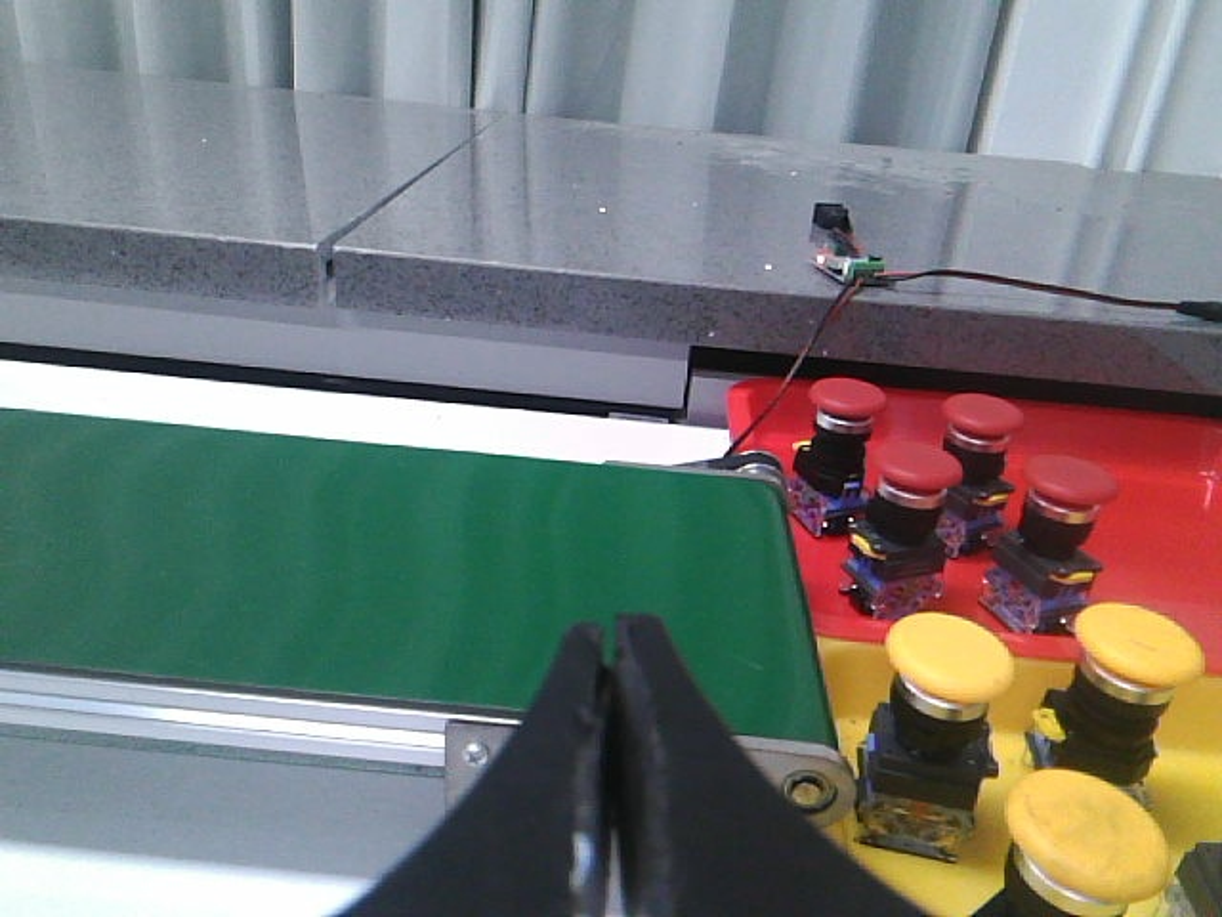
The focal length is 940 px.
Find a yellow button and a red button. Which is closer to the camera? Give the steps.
Yellow button: pixel (944, 654), depth ≈ 28.7 cm
Red button: pixel (1072, 482), depth ≈ 39.3 cm
Compare the depths: 28.7 < 39.3
Closer to the camera: yellow button
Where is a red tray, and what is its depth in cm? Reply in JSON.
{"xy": [1156, 539], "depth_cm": 50.9}
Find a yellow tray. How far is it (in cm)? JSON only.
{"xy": [1186, 774], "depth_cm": 35.5}
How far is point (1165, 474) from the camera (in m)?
0.571
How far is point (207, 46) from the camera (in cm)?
118.3
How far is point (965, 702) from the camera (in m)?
0.277
